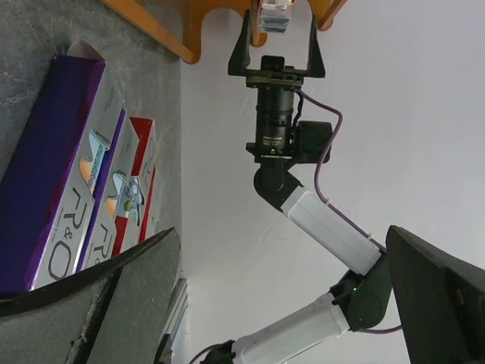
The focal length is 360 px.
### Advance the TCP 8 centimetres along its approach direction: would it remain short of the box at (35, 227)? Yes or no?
no

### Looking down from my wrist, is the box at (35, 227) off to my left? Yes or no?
yes

